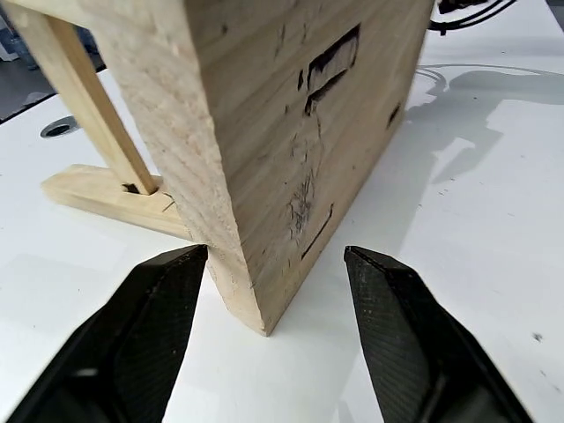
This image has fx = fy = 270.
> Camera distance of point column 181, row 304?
3.0 inches from the camera.
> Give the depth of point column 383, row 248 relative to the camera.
I'd estimate 6.9 inches.
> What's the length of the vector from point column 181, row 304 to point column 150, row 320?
It comes to 0.7 inches.
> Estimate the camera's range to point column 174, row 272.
Its depth is about 2.9 inches.
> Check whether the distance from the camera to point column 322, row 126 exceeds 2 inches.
Yes.
